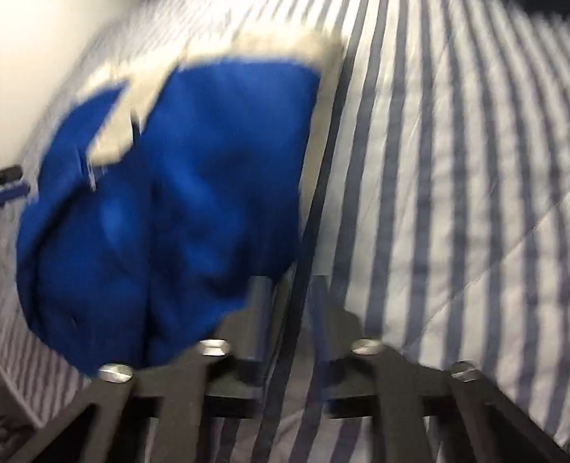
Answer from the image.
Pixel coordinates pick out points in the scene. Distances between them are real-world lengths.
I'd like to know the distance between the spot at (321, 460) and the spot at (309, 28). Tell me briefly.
roughly 12.1 inches

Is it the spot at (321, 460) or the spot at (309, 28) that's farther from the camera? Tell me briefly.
The farther one is the spot at (309, 28).

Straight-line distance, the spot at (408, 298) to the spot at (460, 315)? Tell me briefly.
1.1 inches or so.

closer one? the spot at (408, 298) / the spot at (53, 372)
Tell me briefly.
The spot at (408, 298), by the look of it.

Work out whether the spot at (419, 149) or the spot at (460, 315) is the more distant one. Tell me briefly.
That's the spot at (419, 149).

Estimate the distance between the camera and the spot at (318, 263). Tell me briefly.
The depth is 7.0 inches.

